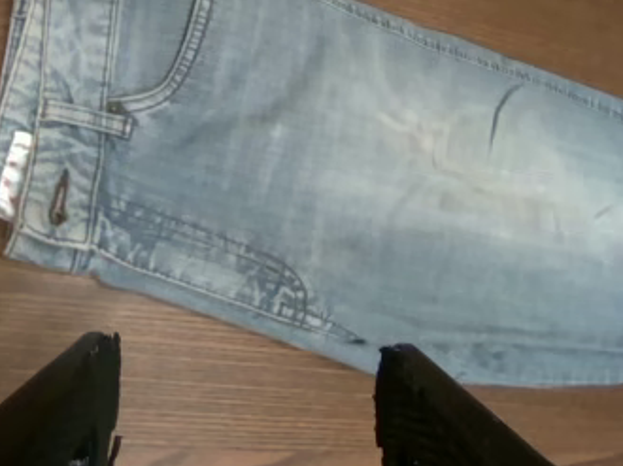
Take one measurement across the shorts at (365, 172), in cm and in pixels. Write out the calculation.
Physical size ≈ 23.3 cm
Opposite edges: (308, 350), (413, 23)
Size in the image = √((413 − 308)² + (350 − 23)²) = 343 px
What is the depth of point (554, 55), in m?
0.511
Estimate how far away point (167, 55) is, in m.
0.373
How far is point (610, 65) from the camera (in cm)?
53.0
